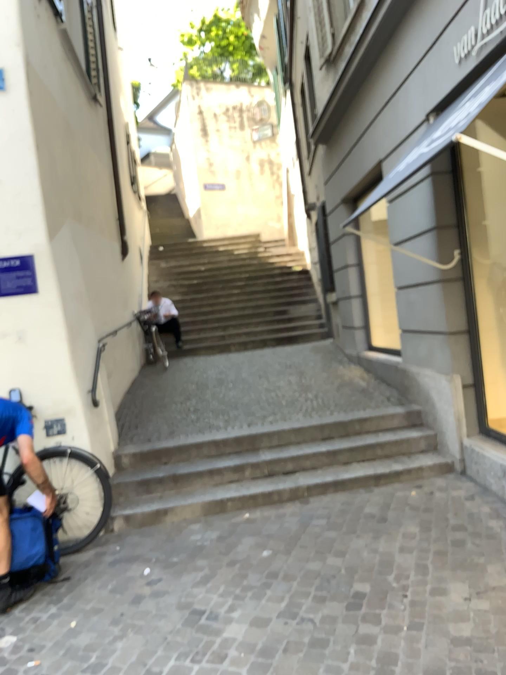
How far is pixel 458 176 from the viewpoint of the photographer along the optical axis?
429 cm

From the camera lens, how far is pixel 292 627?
2658mm

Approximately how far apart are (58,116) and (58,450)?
9.09 feet

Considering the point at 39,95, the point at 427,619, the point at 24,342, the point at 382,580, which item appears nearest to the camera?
the point at 427,619

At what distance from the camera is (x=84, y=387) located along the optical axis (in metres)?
4.36

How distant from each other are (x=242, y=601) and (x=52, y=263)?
8.51 ft

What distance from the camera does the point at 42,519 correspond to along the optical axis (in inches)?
134

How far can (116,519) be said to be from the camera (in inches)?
162

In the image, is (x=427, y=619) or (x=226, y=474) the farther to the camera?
(x=226, y=474)

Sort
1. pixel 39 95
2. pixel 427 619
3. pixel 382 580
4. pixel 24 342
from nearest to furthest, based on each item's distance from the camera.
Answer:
pixel 427 619
pixel 382 580
pixel 24 342
pixel 39 95

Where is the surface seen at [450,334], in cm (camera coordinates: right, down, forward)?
(155, -1, 451)

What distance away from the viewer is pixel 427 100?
4.07 m

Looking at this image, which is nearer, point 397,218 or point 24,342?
point 24,342

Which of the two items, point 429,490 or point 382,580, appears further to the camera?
point 429,490

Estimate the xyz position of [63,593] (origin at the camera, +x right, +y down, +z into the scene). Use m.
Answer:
(-1.09, 1.47, 3.27)

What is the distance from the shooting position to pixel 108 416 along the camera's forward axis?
4.77 metres

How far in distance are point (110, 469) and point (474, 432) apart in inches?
111

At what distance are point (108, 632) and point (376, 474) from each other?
7.77 feet

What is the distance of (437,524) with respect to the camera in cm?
355

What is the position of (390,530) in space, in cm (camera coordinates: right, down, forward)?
(85, 121, 357)

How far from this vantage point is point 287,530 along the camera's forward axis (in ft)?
12.4

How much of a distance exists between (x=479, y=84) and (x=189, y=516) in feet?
10.9

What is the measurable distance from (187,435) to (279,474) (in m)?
0.87
